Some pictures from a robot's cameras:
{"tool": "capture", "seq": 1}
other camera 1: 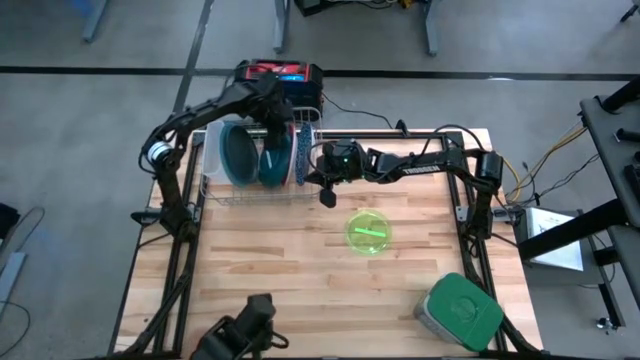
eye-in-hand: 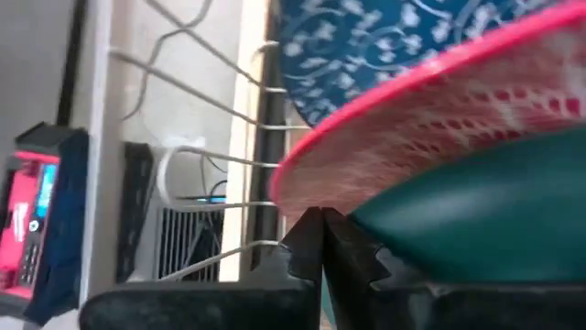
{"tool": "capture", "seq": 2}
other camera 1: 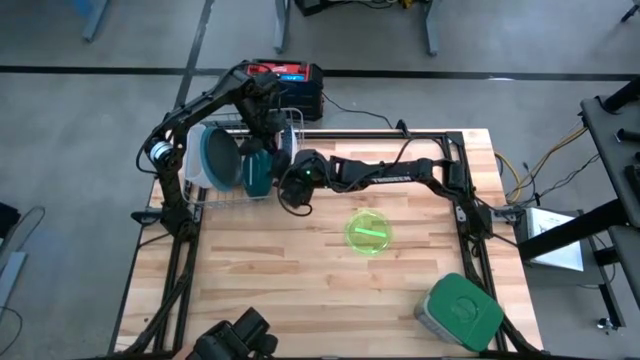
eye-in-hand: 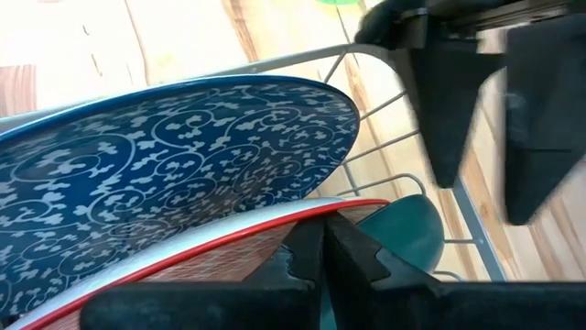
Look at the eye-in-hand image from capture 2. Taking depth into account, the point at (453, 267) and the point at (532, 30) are 31.1 cm apart.
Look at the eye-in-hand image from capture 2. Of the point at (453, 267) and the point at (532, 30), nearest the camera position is the point at (532, 30).
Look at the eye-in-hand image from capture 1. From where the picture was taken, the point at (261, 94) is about 21.4 cm away.
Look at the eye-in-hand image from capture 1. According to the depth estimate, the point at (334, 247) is 8.3 cm from the camera.
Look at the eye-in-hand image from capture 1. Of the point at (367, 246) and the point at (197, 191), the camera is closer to the point at (367, 246).
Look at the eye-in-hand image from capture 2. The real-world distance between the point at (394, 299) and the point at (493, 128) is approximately 44.9 cm.
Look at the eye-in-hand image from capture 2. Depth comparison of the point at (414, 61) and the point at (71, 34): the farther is the point at (71, 34).
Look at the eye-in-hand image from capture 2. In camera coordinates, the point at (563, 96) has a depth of 8.8 cm.
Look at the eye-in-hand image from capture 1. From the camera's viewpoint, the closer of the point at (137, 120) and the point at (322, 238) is the point at (322, 238).
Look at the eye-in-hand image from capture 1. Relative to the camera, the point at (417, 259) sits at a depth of 8.2 cm.
